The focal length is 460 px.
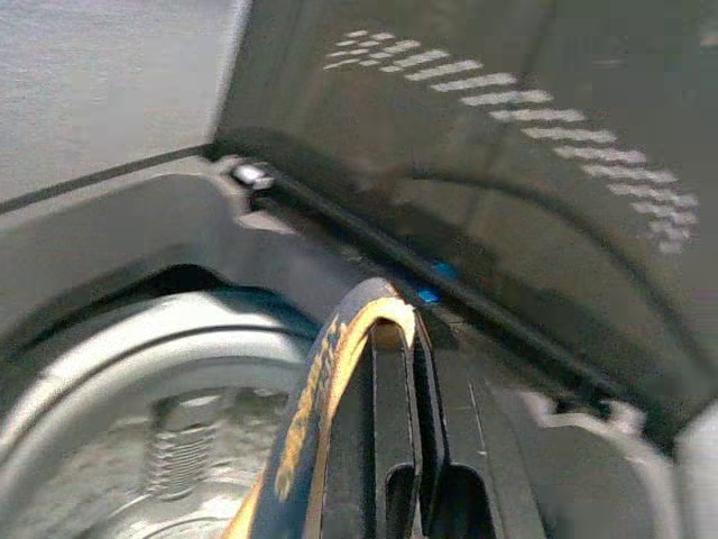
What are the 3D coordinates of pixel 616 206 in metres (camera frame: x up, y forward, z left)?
(0.036, 0.289, -0.164)

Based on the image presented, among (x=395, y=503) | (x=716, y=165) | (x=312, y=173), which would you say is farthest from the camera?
(x=312, y=173)

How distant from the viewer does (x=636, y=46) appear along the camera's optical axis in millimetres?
254

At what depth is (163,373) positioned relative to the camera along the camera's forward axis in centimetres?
42.7

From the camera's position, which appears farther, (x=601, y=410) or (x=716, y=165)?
(x=601, y=410)

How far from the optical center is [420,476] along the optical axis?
6.7 centimetres

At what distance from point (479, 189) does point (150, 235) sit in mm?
257

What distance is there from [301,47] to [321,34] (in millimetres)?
20

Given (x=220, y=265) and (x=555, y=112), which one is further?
(x=220, y=265)

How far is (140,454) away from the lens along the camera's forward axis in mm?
441

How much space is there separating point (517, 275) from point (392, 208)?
11.0cm

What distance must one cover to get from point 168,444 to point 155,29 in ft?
1.439

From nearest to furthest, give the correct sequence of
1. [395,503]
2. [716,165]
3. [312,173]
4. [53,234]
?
[395,503]
[716,165]
[53,234]
[312,173]

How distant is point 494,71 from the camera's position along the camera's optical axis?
29.4 centimetres

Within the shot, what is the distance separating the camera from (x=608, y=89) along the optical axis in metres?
0.268

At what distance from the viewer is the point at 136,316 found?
1.310ft

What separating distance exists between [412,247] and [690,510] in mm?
239

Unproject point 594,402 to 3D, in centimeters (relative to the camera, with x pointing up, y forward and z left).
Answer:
(-9.6, 31.1, -16.2)

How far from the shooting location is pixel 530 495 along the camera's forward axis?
0.207 ft

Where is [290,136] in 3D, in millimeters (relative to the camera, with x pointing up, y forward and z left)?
(105, 378, 57)

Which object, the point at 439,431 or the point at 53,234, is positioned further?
the point at 53,234

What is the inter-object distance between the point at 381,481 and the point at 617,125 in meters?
0.283

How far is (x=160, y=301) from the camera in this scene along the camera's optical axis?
418mm
